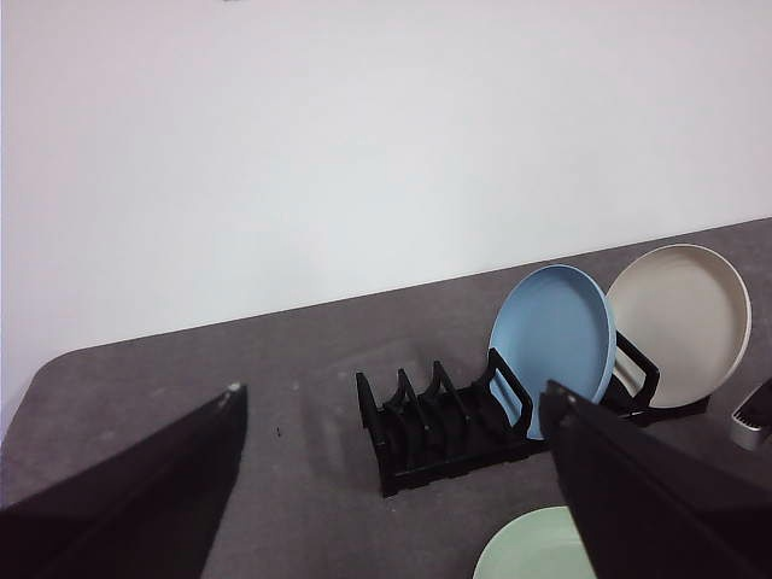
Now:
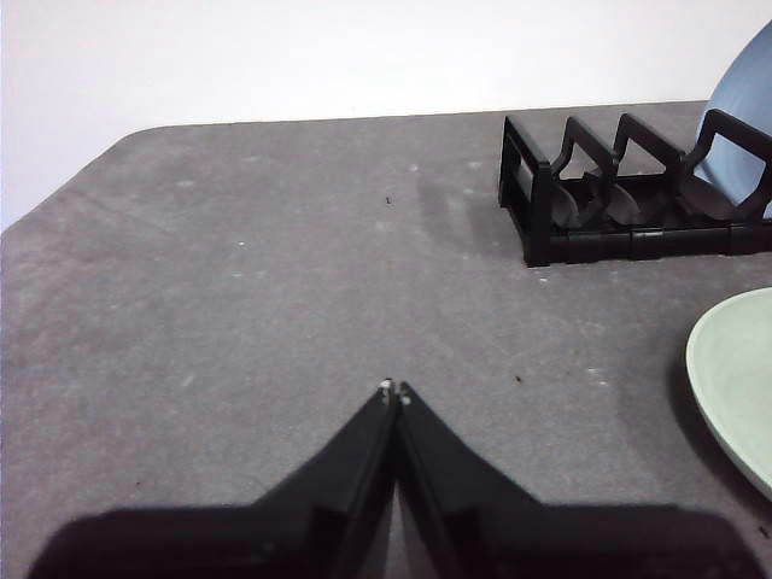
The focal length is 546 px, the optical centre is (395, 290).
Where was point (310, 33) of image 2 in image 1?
[194, 265]
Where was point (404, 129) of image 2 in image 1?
[284, 331]
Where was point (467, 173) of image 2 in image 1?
[337, 387]
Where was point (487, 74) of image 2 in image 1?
[344, 272]
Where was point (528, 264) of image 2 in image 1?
[384, 495]
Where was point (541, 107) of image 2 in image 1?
[390, 289]
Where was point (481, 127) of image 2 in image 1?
[345, 322]
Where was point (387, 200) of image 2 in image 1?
[278, 432]
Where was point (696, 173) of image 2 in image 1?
[491, 384]
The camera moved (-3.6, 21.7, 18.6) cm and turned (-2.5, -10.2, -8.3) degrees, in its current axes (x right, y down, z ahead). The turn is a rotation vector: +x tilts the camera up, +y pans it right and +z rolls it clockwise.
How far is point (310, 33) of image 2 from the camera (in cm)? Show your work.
Same point in image 1: (194, 265)
Lens distortion: small
With the camera's turn undone = (194, 265) rotated by (2.5, 10.2, 8.3) degrees = (305, 222)
Disparity in y = 222 − 33 = 189 px
Pixels from centre = 222 − 290 = -68 px
Depth = (focal length × move down − pixels from centre × move ahead) ÷ disparity = (546 × 21.7 − (-68) × 18.6) ÷ 189 = (11848.2 − (-1264.8)) ÷ 189 = 13113 ÷ 189 = 69.4 cm
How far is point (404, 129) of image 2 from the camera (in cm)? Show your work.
Same point in image 1: (284, 331)
Lens distortion: small
With the camera's turn undone = (284, 331) rotated by (2.5, 10.2, 8.3) degrees = (380, 297)
Disparity in y = 297 − 129 = 168 px
Pixels from centre = 297 − 290 = 7 px
Depth = (focal length × move down − pixels from centre × move ahead) ÷ disparity = (546 × 21.7 − 7 × 18.6) ÷ 168 = (11848.2 − 130.2) ÷ 168 = 11718 ÷ 168 = 69.8 cm
